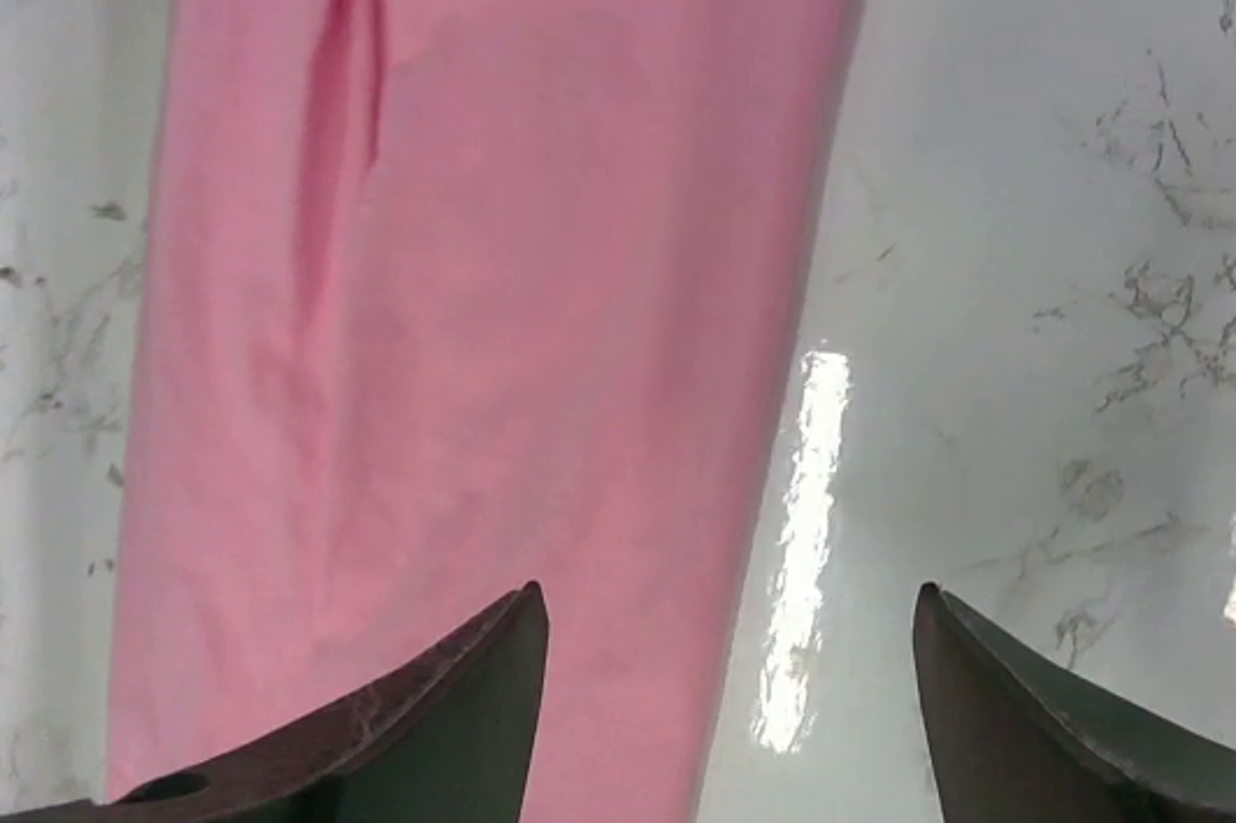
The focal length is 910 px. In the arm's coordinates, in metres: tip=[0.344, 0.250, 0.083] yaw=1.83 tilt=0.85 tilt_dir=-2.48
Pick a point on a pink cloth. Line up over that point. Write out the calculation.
Pink cloth: pixel (489, 170)
Where the gripper would land: (854, 544)
Gap right in the image ≈ -0.100 m
Gap up in the image ≈ 0.095 m
Image right, in the arm's axes = (cos(yaw), sin(yaw)) = (cos(1.83), sin(1.83)) = (-0.256, 0.967)
Image up, in the arm's axes = (-sin(yaw), cos(yaw)) = (-0.967, -0.256)
Move = gap right × image right + gap up × image up = -0.100 × (-0.256, 0.967) + 0.095 × (-0.967, -0.256) = (-0.066, -0.121) m
Goal = tip + move = (0.344, 0.250) + (-0.066, -0.121) = (0.278, 0.129) m
Distance to move = √((-0.066)² + (-0.121)²) = 0.138 m
Lined up to begin with (within 0.02 m)? 0.138 ≥ 0.02, so no
